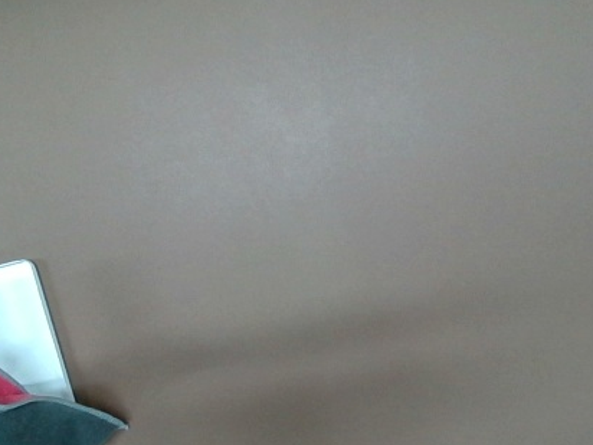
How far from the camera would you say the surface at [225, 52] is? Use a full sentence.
The depth of the surface at [225, 52] is 0.533 m.
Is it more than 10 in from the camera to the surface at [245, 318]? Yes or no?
yes
